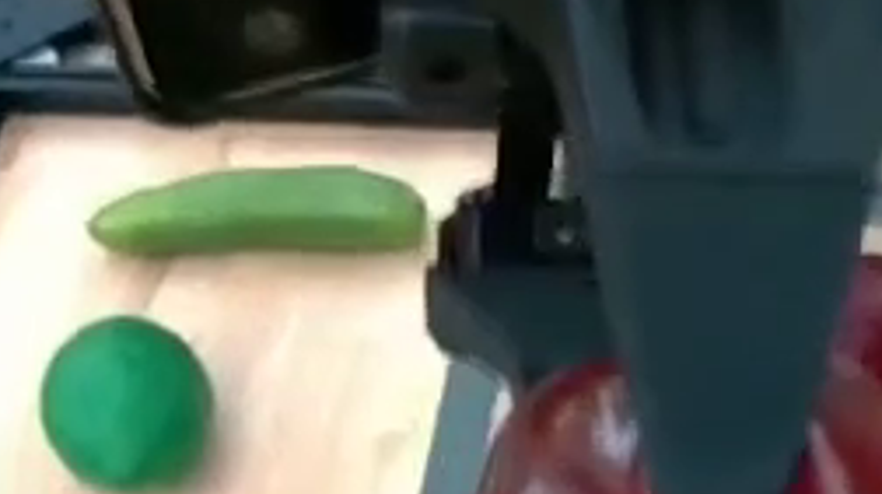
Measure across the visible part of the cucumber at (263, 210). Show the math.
Real size ~ 16.2 cm
Edges: (95, 216), (424, 206)
Size in pixels = sqrt((424 - 95)**2 + (216 - 206)**2) = 329 px
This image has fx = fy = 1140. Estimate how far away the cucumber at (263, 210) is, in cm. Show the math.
Depth = focal length * real size / size in pixels = 1140 * 16.2 / 329 = 56.1 cm
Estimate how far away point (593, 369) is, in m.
0.13
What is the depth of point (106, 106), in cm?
61.5
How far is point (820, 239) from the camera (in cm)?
11.1
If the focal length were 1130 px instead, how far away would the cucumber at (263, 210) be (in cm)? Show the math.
Depth = focal length * real size / size in pixels = 1130 * 16.2 / 329 = 55.6 cm
